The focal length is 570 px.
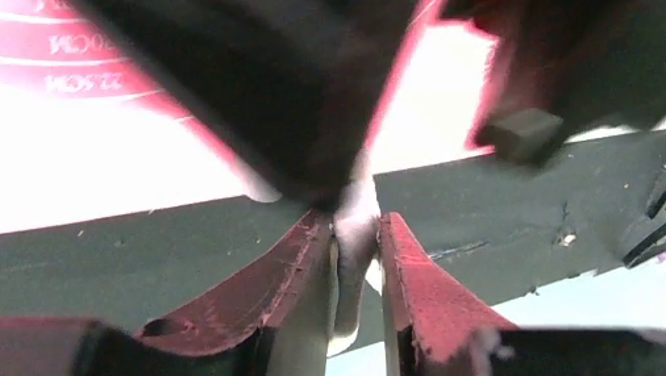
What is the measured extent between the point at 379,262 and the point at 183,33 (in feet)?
0.277

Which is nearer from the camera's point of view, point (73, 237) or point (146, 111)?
point (146, 111)

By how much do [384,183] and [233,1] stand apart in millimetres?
182

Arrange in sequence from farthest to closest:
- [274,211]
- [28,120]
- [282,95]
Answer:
1. [274,211]
2. [28,120]
3. [282,95]

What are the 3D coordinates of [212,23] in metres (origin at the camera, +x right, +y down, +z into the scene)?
(-0.014, -0.019, 0.067)

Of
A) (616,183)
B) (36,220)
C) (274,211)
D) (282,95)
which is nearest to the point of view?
(282,95)

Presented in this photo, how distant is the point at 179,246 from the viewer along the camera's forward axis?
8.49 inches

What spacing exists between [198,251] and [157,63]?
15.9 centimetres

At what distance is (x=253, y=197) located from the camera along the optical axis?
215 millimetres

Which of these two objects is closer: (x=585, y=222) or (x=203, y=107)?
(x=203, y=107)

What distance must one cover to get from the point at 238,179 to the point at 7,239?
0.239 feet

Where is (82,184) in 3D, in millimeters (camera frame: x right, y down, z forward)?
(-76, -1, 180)

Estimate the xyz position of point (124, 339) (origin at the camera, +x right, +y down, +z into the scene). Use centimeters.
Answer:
(-1.4, 1.0, 4.0)

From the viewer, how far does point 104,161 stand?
0.582 feet

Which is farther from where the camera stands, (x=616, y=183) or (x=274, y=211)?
(x=616, y=183)

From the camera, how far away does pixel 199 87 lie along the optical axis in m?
0.070

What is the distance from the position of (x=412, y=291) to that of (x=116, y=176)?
0.124 meters

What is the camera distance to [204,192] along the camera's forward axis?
0.665 ft

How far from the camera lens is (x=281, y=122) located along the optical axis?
0.227 feet

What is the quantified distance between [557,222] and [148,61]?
1.013ft

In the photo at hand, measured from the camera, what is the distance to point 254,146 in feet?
0.230

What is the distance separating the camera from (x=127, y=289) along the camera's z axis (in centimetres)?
21.9

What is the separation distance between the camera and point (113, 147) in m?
0.176
